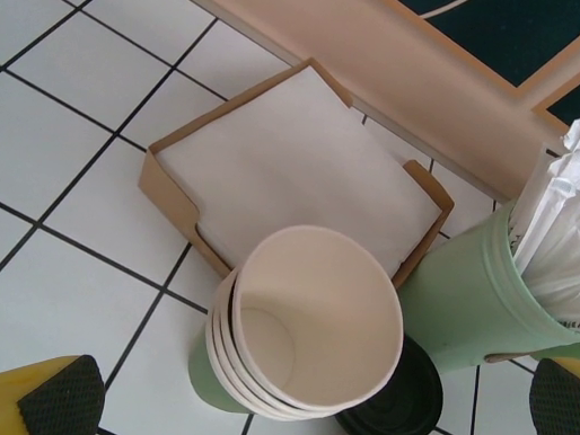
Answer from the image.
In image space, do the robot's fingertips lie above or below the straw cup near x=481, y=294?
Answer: Below.
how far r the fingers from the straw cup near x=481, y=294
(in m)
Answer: About 0.243 meters.
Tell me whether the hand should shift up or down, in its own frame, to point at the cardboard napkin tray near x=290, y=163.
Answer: Down.
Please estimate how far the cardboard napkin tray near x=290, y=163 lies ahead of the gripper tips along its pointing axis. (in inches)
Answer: About 11.7 inches.
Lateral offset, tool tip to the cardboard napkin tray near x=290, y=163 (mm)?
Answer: 20 millimeters to the left.
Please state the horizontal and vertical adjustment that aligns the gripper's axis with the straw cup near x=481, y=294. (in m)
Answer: 0.115 meters to the right / 0.112 meters down.
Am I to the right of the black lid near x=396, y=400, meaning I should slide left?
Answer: No.
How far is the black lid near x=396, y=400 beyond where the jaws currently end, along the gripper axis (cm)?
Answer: About 18.2 centimeters.
